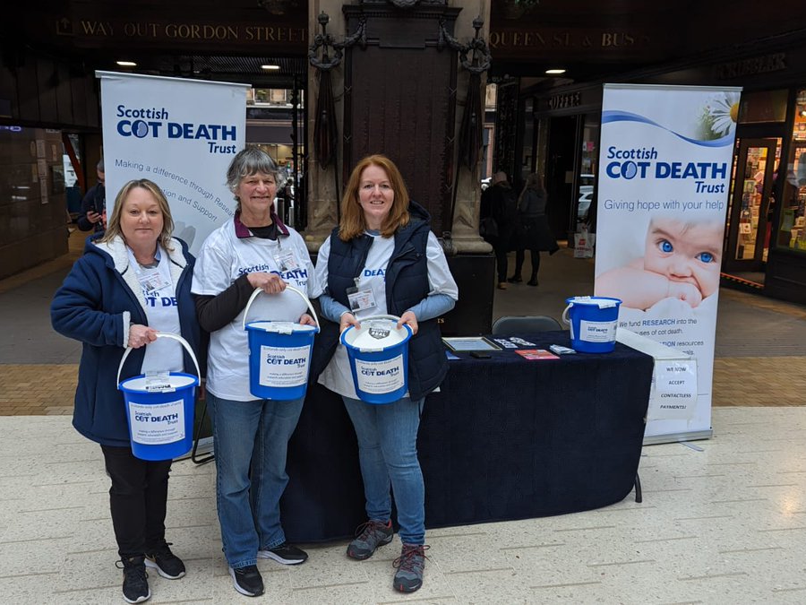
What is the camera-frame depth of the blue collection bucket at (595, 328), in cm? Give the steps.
Edges: (563, 318), (618, 318)
Real size across the line of sight ≈ 27.0 cm
Apparent size = 618 - 563 = 55 px
Focal length ≈ 720 px
Depth = focal length × real size / apparent size = 720 × 27.0 / 55 = 353.5 cm
